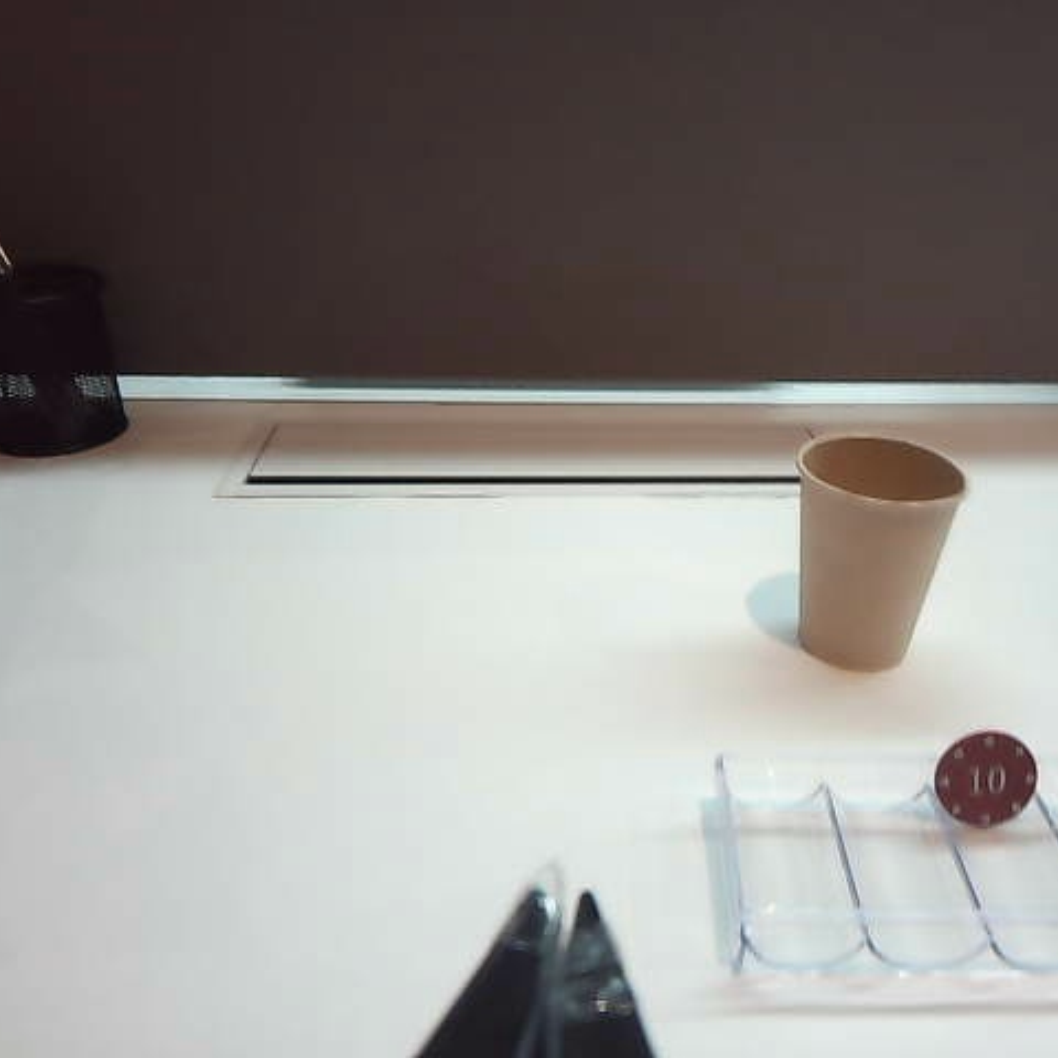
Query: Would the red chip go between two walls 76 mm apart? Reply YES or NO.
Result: YES
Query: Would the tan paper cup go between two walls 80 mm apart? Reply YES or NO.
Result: YES
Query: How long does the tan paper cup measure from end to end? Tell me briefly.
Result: 108 mm or so.
